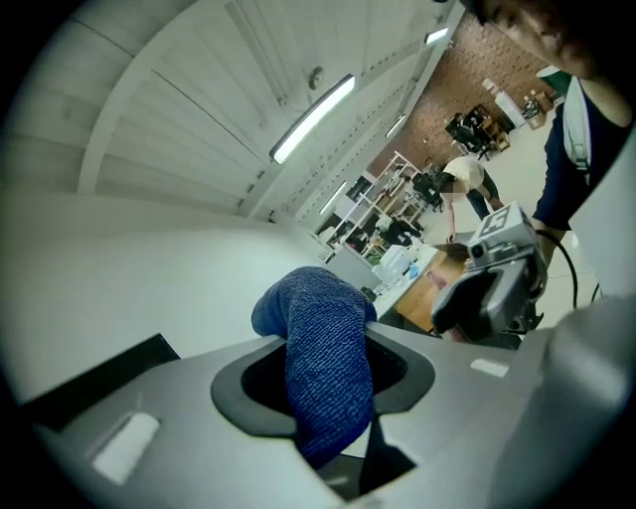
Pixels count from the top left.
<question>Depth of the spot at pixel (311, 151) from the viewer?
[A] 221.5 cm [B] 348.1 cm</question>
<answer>A</answer>
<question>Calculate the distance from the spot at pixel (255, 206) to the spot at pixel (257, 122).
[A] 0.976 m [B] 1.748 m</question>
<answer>A</answer>
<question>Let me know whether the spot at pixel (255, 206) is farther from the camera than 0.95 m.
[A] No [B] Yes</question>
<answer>B</answer>
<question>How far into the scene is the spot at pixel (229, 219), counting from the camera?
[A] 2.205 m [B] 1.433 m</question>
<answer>B</answer>
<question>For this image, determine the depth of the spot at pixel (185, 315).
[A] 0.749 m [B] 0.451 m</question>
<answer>B</answer>
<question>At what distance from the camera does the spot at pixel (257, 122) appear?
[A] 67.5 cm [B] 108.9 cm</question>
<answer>B</answer>
